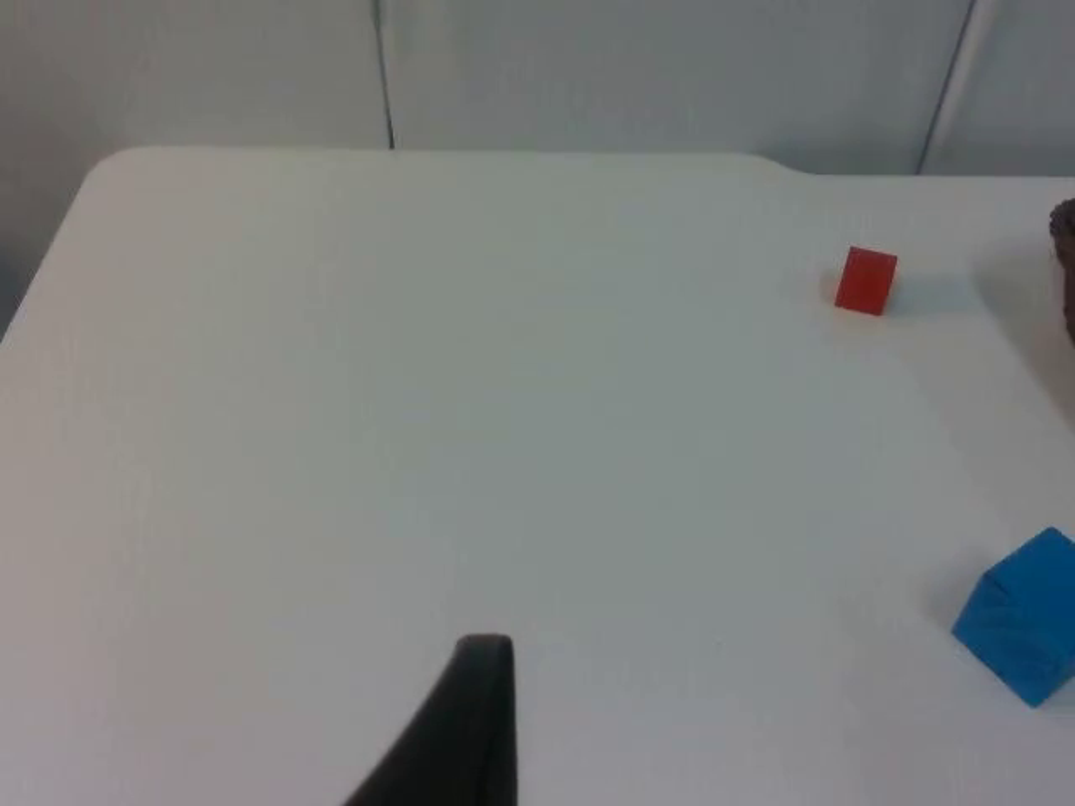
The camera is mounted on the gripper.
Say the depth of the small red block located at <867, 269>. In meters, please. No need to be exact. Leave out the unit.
0.63
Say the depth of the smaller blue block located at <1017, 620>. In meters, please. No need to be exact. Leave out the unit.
0.46
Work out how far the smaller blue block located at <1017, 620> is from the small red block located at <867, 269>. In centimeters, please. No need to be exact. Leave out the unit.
25
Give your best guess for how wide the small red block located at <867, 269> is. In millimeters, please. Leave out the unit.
28
